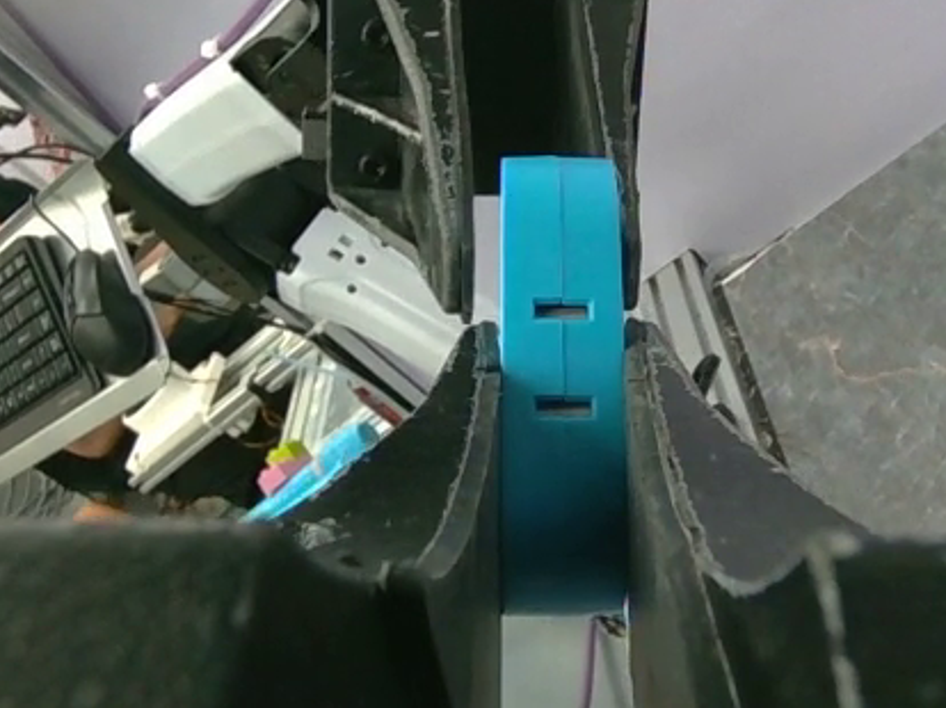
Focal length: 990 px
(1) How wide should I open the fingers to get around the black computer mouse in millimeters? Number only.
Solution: 65
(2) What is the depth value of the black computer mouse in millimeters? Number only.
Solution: 760
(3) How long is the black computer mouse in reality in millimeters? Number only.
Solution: 100
